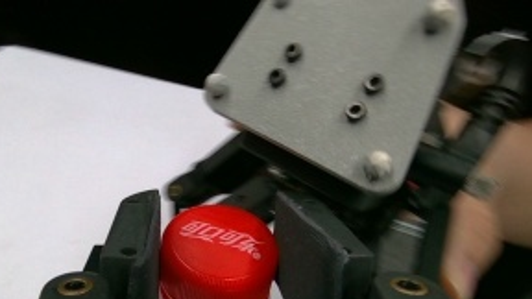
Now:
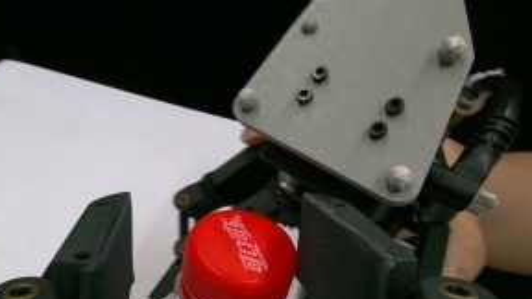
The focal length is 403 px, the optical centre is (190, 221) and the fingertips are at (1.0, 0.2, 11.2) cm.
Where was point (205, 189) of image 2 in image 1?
[196, 179]
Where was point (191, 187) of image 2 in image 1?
[182, 177]
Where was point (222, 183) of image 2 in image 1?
[213, 172]
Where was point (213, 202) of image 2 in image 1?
[205, 191]
